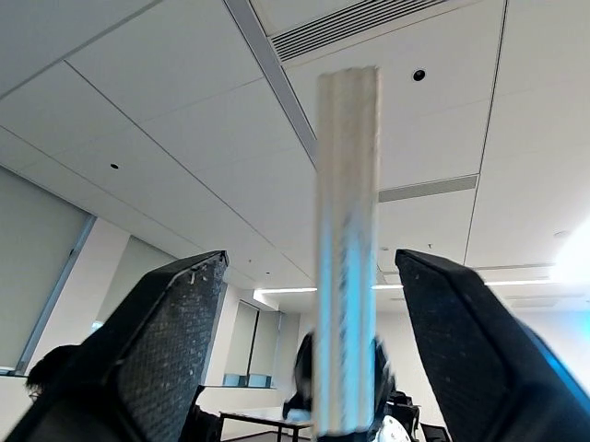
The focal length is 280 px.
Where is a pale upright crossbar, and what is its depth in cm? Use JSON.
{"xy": [348, 230], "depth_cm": 9.6}
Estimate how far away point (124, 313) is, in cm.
6.0
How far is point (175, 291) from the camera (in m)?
0.068
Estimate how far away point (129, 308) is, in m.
0.062
